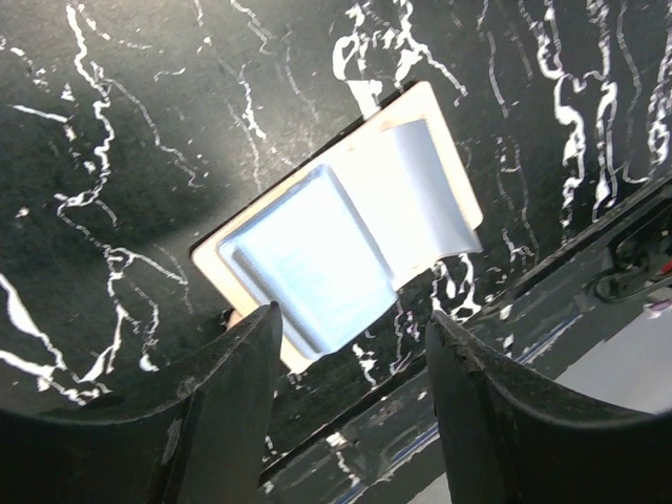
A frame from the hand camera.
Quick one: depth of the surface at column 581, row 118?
Its depth is about 12.8 in.
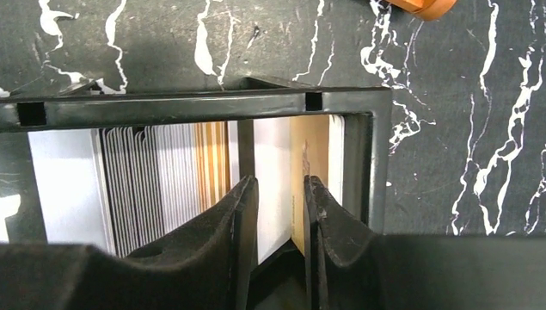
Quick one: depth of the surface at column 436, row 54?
Its depth is about 9.4 in.
